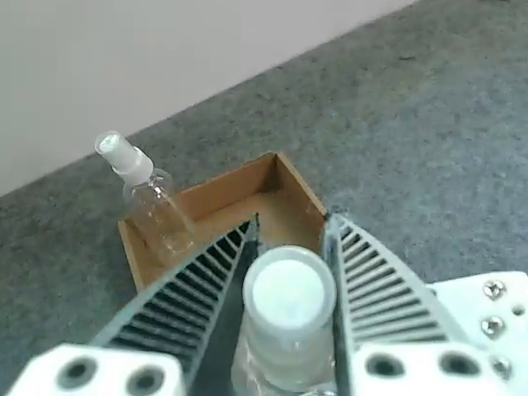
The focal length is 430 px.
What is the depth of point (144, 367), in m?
0.07
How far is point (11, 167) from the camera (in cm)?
43.7
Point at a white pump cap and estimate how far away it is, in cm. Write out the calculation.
Position in the image: (130, 162)
Endpoints: (101, 134), (147, 180)
Size in pixels = sqrt((147 - 101)**2 + (180 - 134)**2) = 65 px
Actual size ~ 4.3 cm
Depth = focal length * actual size / size in pixels = 430 * 4.3 / 65 = 28.4 cm
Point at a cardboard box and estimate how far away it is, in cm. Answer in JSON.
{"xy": [268, 186], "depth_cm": 40.6}
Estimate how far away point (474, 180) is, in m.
0.40
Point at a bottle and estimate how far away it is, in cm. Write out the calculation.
Position in the image: (163, 227)
Endpoints: (126, 205), (172, 182)
Size in pixels = sqrt((172 - 126)**2 + (205 - 182)**2) = 51 px
Actual size ~ 3.7 cm
Depth = focal length * actual size / size in pixels = 430 * 3.7 / 51 = 31.2 cm
